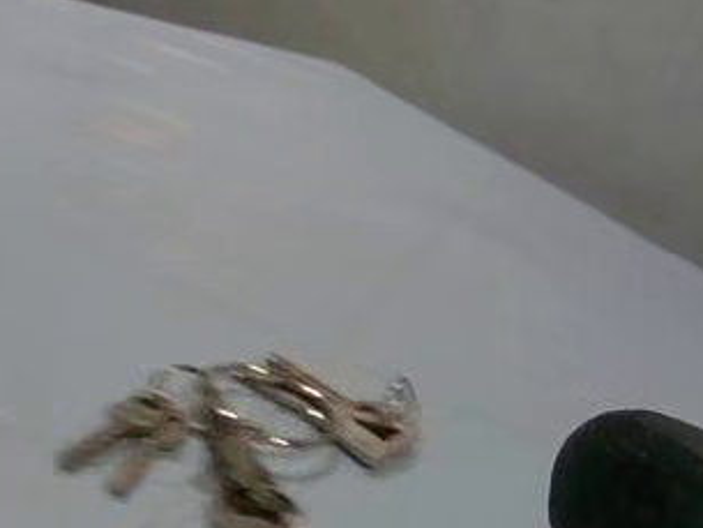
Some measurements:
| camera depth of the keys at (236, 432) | 25.8 cm |
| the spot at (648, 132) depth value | 91.8 cm |
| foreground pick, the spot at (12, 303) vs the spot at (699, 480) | The spot at (699, 480) |
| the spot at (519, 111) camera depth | 96.6 cm |
